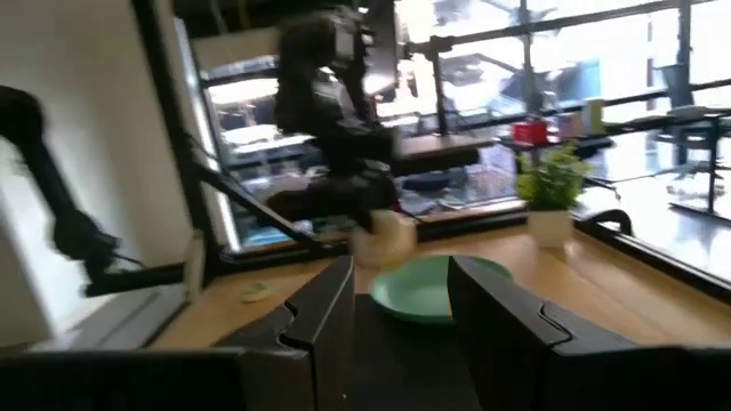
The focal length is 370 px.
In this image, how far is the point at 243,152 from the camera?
3.445 m

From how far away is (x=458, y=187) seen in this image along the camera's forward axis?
10.841 feet

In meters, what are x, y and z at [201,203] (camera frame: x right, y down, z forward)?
(-0.342, -0.007, 0.744)

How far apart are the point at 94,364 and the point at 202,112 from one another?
11.839 ft

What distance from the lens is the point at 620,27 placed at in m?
3.318

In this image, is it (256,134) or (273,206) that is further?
(256,134)

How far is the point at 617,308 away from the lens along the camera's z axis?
434mm

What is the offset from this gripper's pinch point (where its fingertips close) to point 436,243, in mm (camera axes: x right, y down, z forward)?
(121, 55, 643)

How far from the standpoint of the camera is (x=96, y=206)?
9.425 ft

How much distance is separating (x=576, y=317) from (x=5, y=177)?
10.861ft

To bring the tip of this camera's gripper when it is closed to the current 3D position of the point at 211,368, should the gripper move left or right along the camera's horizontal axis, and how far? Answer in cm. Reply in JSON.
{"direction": "left", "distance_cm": 2.6}

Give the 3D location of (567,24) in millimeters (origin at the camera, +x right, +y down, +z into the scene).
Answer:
(1755, -1641, 3305)

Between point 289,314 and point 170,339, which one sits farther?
point 170,339

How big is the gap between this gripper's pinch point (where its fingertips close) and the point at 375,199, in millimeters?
363

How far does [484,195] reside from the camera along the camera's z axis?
3300 mm

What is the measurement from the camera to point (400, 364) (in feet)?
1.317

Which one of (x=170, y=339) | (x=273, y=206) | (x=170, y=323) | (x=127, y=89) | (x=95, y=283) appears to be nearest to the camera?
(x=170, y=339)

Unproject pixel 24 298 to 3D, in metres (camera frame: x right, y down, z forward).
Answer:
(-2.316, 0.610, 2.454)

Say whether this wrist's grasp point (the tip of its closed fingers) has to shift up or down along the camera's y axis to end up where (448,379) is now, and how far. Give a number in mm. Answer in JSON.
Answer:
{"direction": "down", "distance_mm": 152}

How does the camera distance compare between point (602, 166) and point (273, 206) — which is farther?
point (602, 166)

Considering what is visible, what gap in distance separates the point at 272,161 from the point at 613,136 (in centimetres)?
269.9

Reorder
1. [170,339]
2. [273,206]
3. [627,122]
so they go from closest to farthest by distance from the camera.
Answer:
1. [170,339]
2. [273,206]
3. [627,122]

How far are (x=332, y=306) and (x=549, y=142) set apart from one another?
256.2 cm

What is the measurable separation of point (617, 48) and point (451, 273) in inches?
165.27

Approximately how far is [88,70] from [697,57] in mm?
5111

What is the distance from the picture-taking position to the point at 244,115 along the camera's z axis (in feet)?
11.061

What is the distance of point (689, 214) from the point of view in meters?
2.843
